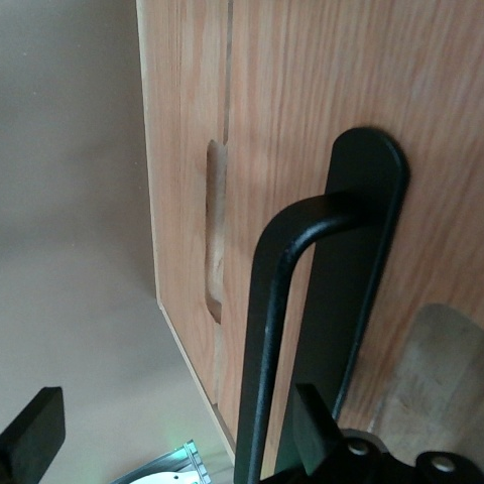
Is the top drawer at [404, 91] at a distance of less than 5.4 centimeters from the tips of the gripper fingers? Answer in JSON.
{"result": false}
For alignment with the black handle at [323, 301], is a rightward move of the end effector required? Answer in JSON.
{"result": true}
